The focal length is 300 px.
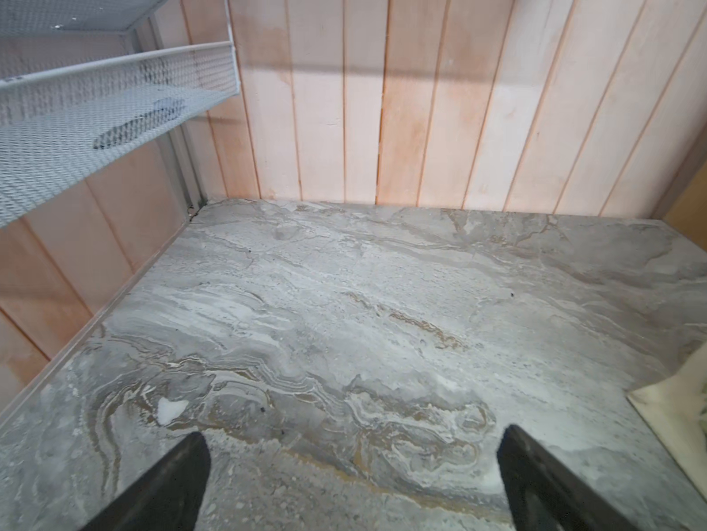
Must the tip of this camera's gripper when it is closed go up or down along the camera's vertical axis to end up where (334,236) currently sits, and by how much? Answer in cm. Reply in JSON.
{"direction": "up", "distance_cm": 8.7}

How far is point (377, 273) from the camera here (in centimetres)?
32.3

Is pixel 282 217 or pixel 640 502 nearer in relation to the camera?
pixel 640 502

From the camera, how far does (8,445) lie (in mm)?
187

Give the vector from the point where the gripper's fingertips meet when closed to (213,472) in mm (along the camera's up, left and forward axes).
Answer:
(-65, 85, 86)

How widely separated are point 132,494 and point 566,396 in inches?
10.31

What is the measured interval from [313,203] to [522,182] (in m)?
0.31

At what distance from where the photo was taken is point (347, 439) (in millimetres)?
194

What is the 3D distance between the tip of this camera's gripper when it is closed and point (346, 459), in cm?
11.1

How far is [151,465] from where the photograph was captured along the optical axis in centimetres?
18.1

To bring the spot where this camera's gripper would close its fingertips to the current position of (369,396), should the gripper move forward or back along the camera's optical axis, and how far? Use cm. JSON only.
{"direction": "forward", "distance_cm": 12.5}

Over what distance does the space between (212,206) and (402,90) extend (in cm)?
30.0

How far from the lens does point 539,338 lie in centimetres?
25.9

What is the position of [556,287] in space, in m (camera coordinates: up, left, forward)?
(-0.022, -0.212, 0.311)

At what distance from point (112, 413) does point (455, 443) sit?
0.778 feet

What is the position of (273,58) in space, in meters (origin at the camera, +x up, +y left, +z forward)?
(0.242, 0.100, 0.381)

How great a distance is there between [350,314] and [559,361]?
178 mm

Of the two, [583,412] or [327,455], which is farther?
[583,412]

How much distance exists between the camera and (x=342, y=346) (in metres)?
0.25

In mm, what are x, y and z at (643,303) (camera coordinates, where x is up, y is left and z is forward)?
(-36, -290, 296)

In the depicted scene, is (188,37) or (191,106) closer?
(191,106)

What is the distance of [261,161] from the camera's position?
1.482ft

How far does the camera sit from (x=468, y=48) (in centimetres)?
36.8

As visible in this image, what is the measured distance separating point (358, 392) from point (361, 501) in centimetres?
6.4

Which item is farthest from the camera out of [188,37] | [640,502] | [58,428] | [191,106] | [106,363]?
[188,37]

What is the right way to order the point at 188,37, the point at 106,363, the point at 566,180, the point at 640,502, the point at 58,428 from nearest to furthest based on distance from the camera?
the point at 640,502, the point at 58,428, the point at 106,363, the point at 188,37, the point at 566,180

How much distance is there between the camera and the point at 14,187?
0.15 metres
